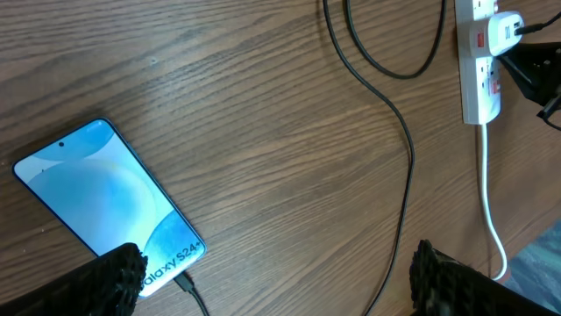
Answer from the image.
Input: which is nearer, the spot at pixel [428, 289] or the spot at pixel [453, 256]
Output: the spot at pixel [428, 289]
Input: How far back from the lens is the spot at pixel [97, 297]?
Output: approx. 75 millimeters
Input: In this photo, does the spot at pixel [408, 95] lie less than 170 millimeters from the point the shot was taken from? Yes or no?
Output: no
